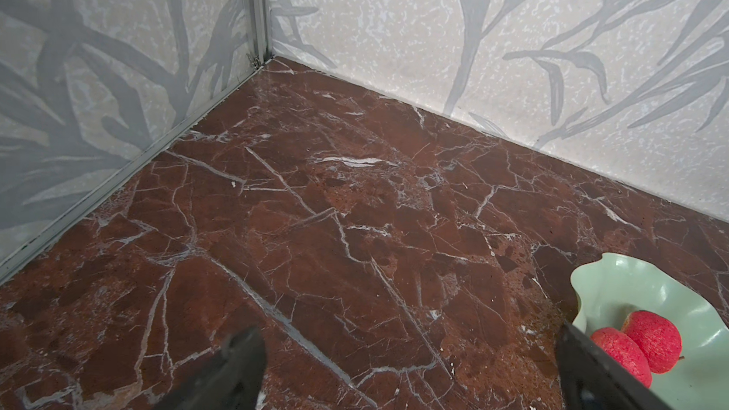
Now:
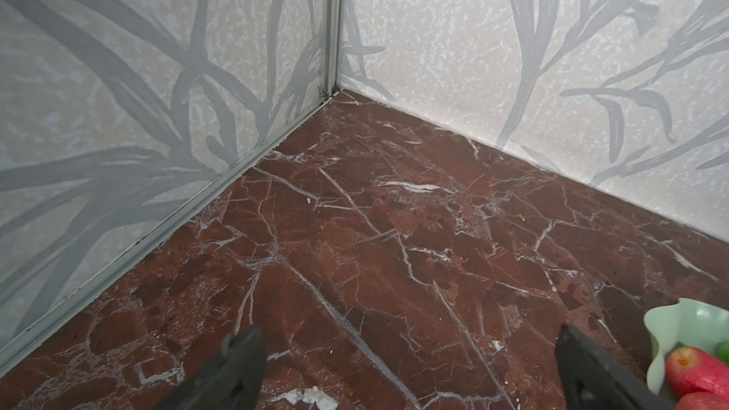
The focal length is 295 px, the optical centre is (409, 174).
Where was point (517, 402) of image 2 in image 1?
[451, 366]
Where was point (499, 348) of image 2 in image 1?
[436, 317]
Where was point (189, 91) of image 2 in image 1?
[63, 64]
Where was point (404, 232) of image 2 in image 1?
[342, 211]
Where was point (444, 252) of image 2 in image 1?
[384, 228]
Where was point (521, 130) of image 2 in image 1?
[467, 96]
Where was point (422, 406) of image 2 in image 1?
[355, 384]
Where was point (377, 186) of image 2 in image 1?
[313, 163]
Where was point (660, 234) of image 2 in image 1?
[594, 191]
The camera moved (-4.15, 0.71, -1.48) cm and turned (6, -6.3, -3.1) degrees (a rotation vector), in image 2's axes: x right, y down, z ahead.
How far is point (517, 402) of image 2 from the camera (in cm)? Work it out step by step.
In image 1: (451, 366)
Lens distortion: small, but non-square pixels can throw off triangulation
Depth by eye ~ 28.4 cm
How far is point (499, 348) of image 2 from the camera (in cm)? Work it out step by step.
In image 1: (436, 317)
Lens distortion: small, but non-square pixels can throw off triangulation
Depth by eye ~ 31.6 cm
